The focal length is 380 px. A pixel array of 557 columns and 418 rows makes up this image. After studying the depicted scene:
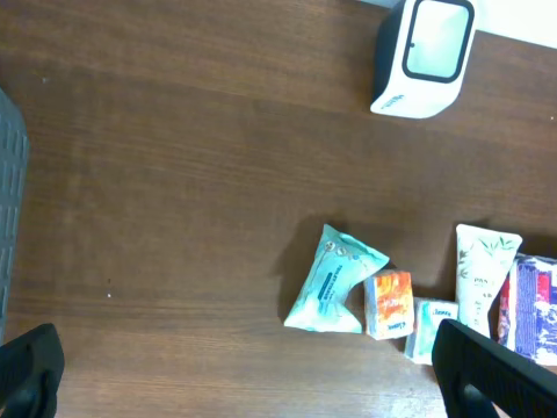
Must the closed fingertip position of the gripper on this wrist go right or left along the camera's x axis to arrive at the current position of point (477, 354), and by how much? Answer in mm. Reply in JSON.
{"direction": "right", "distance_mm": 49}

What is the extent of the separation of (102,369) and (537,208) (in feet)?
1.944

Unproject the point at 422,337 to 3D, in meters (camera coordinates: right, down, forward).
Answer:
(0.169, 0.151, 0.454)

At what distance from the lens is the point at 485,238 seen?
1.620ft

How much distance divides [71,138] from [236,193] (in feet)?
0.619

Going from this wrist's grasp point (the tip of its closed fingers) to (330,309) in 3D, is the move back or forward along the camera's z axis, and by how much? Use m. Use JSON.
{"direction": "forward", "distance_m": 0.317}

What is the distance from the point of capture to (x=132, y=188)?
40.4 centimetres

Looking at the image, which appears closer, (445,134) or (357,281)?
(357,281)

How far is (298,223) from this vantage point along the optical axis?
1.485 feet

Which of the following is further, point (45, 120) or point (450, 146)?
point (450, 146)

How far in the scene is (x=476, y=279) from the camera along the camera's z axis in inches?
18.71

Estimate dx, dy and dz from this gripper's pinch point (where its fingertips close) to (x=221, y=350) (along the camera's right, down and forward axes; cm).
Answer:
(-5.7, 12.6, 32.7)

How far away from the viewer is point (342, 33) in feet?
1.571

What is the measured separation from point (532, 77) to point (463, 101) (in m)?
0.119

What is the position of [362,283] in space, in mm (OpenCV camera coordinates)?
(102, 92, 471)

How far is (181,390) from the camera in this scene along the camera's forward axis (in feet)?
1.338

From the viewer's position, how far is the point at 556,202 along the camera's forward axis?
0.551 meters

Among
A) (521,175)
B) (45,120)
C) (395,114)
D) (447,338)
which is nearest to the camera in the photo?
(447,338)

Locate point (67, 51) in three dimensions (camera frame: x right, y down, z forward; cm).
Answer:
(-23.0, -17.2, 39.3)

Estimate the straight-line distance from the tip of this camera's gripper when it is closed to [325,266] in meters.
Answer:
0.329

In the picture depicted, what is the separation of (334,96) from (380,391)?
0.367 metres

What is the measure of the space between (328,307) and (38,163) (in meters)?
0.346

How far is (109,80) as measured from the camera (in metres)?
0.403

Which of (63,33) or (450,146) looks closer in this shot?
(63,33)

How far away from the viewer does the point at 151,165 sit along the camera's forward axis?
0.411 m

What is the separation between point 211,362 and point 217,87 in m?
0.315

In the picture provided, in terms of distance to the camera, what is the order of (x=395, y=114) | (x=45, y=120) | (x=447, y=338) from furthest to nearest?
1. (x=395, y=114)
2. (x=45, y=120)
3. (x=447, y=338)
